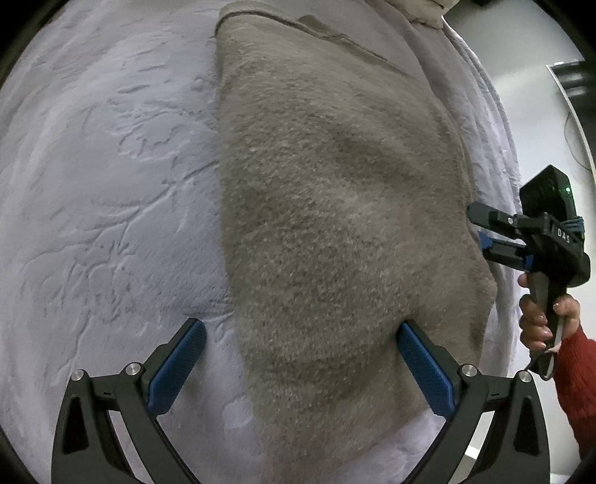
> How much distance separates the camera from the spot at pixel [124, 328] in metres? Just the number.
0.075
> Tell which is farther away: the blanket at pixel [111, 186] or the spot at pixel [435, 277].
spot at pixel [435, 277]
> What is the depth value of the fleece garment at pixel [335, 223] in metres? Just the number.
0.098
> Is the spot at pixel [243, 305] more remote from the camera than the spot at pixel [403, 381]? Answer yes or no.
No.
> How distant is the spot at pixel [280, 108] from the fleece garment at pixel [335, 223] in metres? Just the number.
0.060
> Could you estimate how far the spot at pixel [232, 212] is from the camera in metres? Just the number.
0.093
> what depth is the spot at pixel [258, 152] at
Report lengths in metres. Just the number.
0.091
